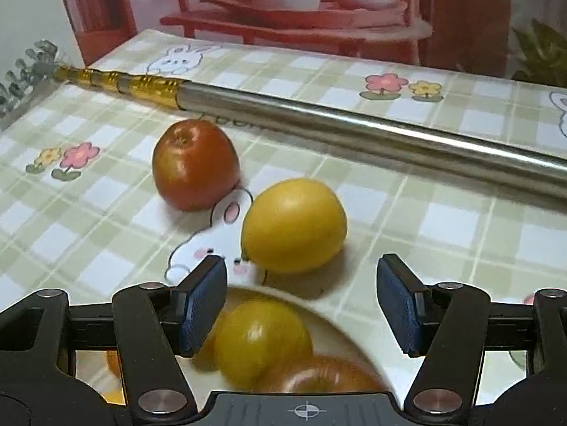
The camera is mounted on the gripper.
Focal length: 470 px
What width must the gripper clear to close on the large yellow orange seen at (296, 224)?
Approx. 5.9 cm.

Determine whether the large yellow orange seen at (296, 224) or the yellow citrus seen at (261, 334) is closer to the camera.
The yellow citrus.

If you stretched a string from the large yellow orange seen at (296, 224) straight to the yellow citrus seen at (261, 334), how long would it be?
Approx. 7.1 cm.

